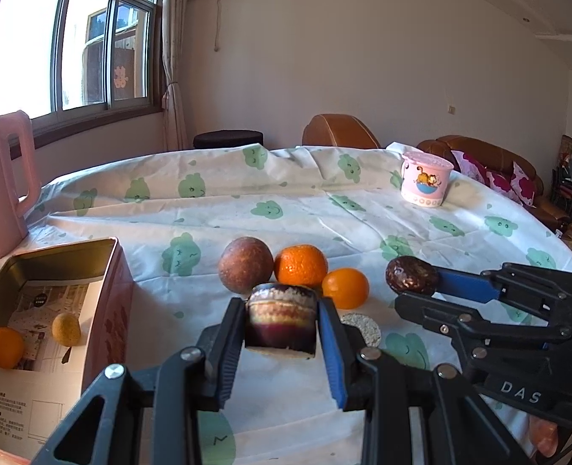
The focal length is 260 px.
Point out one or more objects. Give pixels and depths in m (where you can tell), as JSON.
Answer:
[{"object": "small yellowish fruit", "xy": [67, 329], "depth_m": 0.130}, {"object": "small orange fruit", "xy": [4, 346]}]

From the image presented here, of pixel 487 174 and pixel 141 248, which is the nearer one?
pixel 141 248

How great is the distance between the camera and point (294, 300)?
0.107 metres

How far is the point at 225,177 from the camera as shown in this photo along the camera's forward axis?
0.406 meters

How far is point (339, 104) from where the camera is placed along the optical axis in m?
2.255

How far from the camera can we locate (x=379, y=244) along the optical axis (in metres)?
0.290

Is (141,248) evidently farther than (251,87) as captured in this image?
No

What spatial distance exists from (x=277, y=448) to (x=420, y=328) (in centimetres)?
14.6

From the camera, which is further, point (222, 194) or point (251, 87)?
point (251, 87)

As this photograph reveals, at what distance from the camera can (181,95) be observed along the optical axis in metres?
2.091

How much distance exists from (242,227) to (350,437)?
0.839 ft

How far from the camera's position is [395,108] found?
2238 millimetres

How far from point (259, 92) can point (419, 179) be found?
7.359 ft

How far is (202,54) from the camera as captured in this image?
1.985 m

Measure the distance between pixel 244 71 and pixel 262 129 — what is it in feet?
2.006

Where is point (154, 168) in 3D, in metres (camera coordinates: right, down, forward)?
(-0.218, -0.109, 0.383)

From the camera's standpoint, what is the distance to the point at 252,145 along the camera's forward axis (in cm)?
46.7

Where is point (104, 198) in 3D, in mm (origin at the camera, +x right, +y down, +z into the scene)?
(-288, -56, 336)
